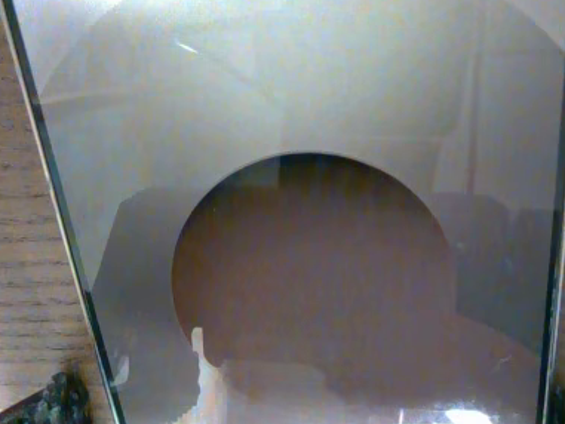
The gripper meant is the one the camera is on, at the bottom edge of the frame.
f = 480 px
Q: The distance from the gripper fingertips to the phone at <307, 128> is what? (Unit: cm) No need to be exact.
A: I estimate 6cm.
